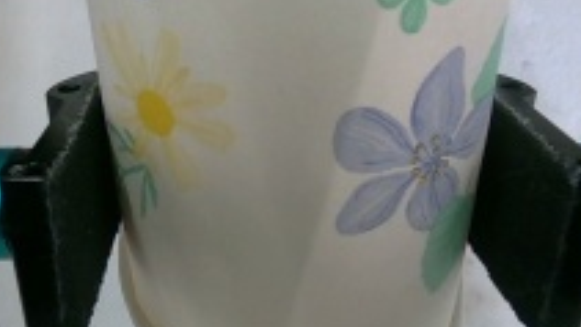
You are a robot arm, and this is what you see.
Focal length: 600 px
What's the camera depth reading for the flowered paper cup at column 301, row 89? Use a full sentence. The flowered paper cup at column 301, row 89 has a depth from the camera of 72 millimetres.
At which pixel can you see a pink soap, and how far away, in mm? I'd need a view that shows the pink soap, and this one doesn't.
